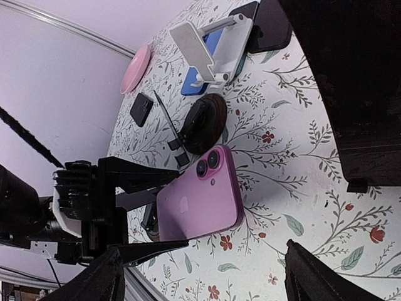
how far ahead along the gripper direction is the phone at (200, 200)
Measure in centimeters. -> 8.5 centimeters
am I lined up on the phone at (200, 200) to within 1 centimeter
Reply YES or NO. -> NO
